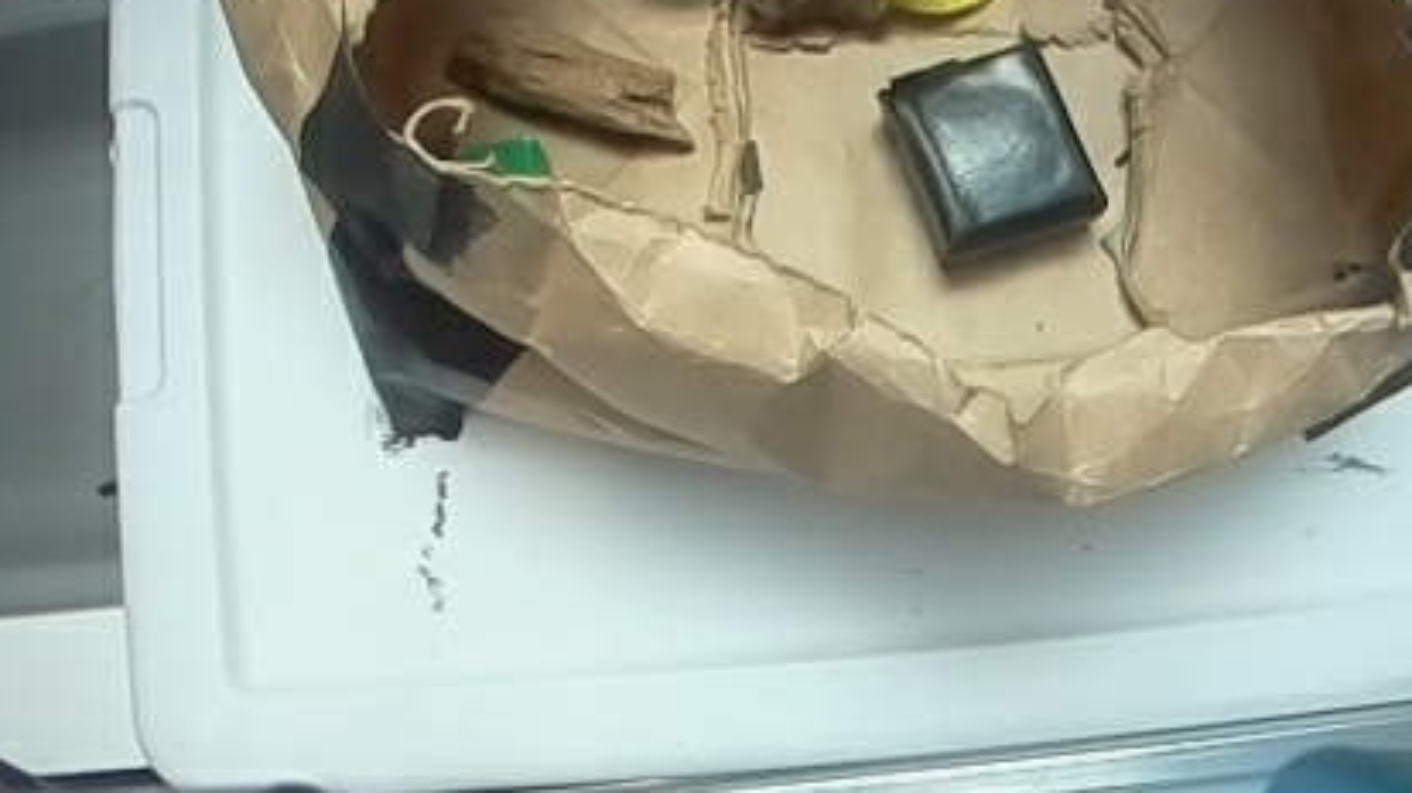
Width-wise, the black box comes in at 4.1 centimeters.
